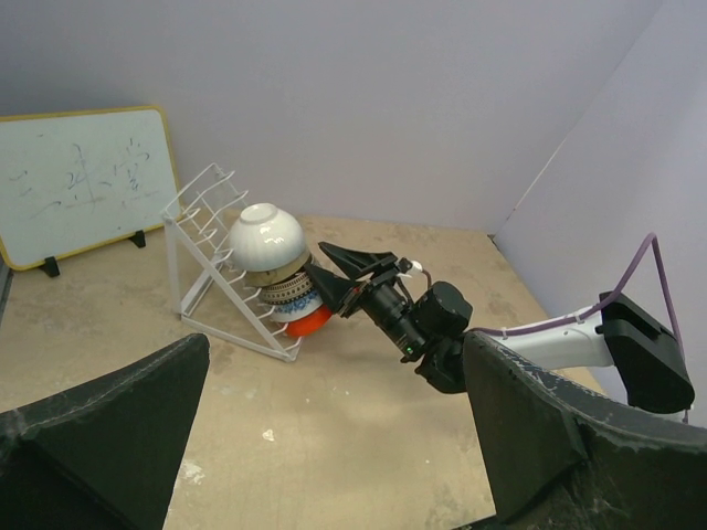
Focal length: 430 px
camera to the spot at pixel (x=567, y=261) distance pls 110.0 cm
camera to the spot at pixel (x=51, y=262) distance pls 65.5 cm
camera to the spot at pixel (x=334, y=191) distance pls 101.8 cm
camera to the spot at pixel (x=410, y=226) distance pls 116.6 cm
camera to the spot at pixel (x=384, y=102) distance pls 89.6 cm
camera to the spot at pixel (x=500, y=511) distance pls 11.0 cm
